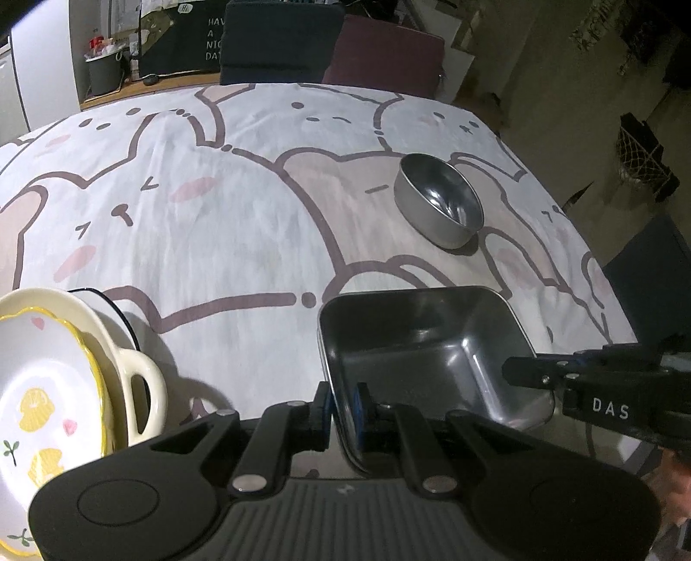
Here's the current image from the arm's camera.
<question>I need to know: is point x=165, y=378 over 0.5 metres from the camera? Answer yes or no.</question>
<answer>No.</answer>
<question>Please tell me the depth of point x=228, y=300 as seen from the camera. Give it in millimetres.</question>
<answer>Around 241 millimetres.</answer>
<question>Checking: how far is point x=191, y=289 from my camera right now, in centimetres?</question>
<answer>Around 24 centimetres.</answer>
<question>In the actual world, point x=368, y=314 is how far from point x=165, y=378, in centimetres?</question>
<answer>Around 15 centimetres.</answer>
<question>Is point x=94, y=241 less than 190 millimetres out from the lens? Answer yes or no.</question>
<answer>No.</answer>
